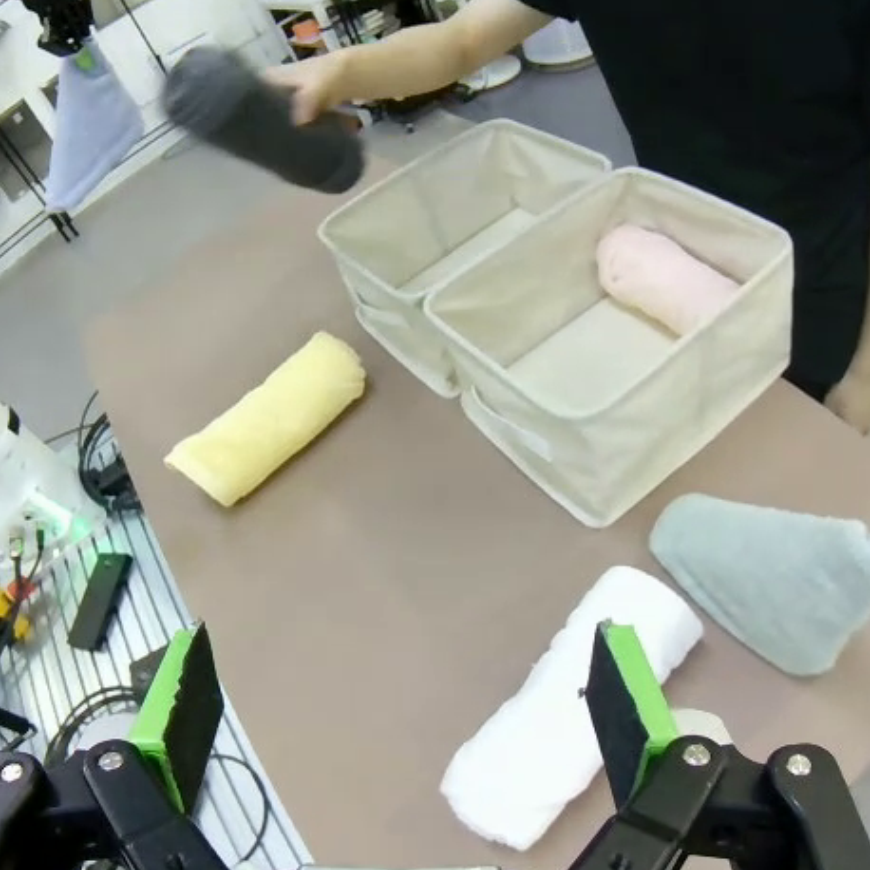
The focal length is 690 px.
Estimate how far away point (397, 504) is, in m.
0.666
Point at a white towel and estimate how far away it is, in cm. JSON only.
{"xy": [532, 756], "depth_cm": 41.7}
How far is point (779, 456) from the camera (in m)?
0.545
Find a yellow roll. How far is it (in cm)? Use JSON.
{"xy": [228, 458], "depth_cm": 69.7}
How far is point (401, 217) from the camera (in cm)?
80.0
